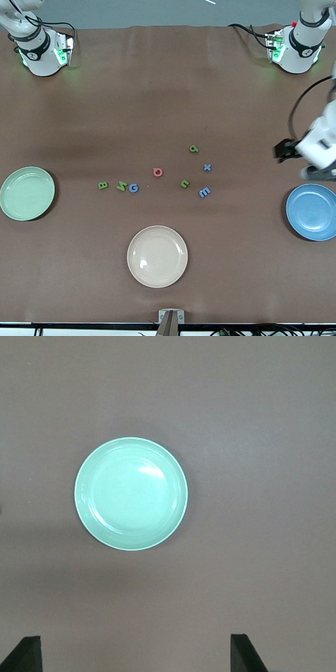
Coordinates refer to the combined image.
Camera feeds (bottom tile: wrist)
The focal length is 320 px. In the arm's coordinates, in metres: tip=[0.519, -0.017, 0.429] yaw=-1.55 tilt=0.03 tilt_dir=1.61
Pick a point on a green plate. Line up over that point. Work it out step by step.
Green plate: at (130, 494)
Going straight down, the gripper lands at: (156, 529)
Offset right in the picture: about -0.046 m
Offset up in the picture: about 0.063 m
Picture right, in the arm's axes = (cos(yaw), sin(yaw)) = (cos(-1.55), sin(-1.55)) = (0.021, -1.000)
Picture up, in the arm's axes = (-sin(yaw), cos(yaw)) = (1.000, 0.021)
Move = offset right * picture right + offset up * picture up = -0.046 * (0.021, -1.000) + 0.063 * (1.000, 0.021) = (0.062, 0.047) m
Goal = tip + move = (0.519, -0.017) + (0.062, 0.047) = (0.581, 0.030) m
Length of the move = sqrt(0.062^2 + 0.047^2) = 0.078 m
Lined up before moving (within 0.02 m)? 0.078 >= 0.02, so no
